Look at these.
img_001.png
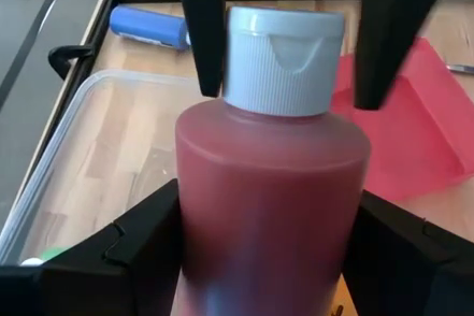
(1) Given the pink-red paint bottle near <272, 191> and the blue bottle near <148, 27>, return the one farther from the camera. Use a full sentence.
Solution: In this photo, of the pink-red paint bottle near <272, 191> and the blue bottle near <148, 27>, the more distant one is the blue bottle.
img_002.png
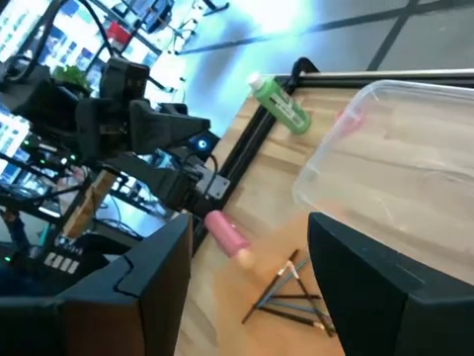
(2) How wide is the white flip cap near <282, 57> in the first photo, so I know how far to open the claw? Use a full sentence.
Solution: A grasp on the white flip cap near <282, 57> in the first photo requires a jaw opening of about 24mm.
